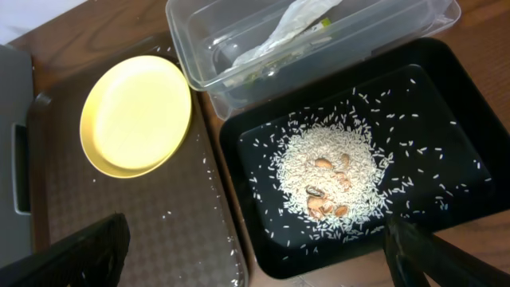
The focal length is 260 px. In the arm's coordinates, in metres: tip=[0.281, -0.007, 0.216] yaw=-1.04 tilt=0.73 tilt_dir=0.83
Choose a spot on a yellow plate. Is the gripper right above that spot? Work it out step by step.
Yellow plate: at (137, 108)
Where the gripper would land: (301, 219)
Error right in the image: about -0.237 m
Error up in the image: about 0.157 m
Image right, in the arm's axes = (cos(yaw), sin(yaw)) = (cos(-1.04), sin(-1.04)) = (0.506, -0.862)
Image up, in the arm's axes = (-sin(yaw), cos(yaw)) = (0.862, 0.506)
Move = error right * image right + error up * image up = -0.237 * (0.506, -0.862) + 0.157 * (0.862, 0.506) = (0.015, 0.284) m
Goal = tip + move = (0.281, -0.007) + (0.015, 0.284) = (0.296, 0.277) m
Distance to move = sqrt(0.015^2 + 0.284^2) = 0.284 m
Lined up (within 0.02 m)? 0.284 >= 0.02, so no
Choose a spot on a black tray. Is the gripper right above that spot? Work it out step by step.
Black tray: at (443, 98)
Where the gripper would land: (301, 219)
Error right in the image: about 0.166 m
Error up in the image: about 0.135 m
Image right, in the arm's axes = (cos(yaw), sin(yaw)) = (cos(-1.04), sin(-1.04)) = (0.506, -0.862)
Image up, in the arm's axes = (-sin(yaw), cos(yaw)) = (0.862, 0.506)
Move = error right * image right + error up * image up = 0.166 * (0.506, -0.862) + 0.135 * (0.862, 0.506) = (0.200, -0.075) m
Goal = tip + move = (0.281, -0.007) + (0.200, -0.075) = (0.481, -0.082) m
Distance to move = sqrt(0.200^2 + (-0.075)^2) = 0.214 m
Lined up (within 0.02 m)? 0.214 >= 0.02, so no
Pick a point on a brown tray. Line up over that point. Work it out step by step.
Brown tray: at (185, 253)
Where the gripper would land: (301, 219)
Error right in the image: about -0.146 m
Error up in the image: about -0.044 m
Image right, in the arm's axes = (cos(yaw), sin(yaw)) = (cos(-1.04), sin(-1.04)) = (0.506, -0.862)
Image up, in the arm's axes = (-sin(yaw), cos(yaw)) = (0.862, 0.506)
Move = error right * image right + error up * image up = -0.146 * (0.506, -0.862) + (-0.044) * (0.862, 0.506) = (-0.112, 0.104) m
Goal = tip + move = (0.281, -0.007) + (-0.112, 0.104) = (0.169, 0.097) m
Distance to move = sqrt((-0.112)^2 + 0.104^2) = 0.153 m
Lined up already (within 0.02 m)? 0.153 >= 0.02, so no
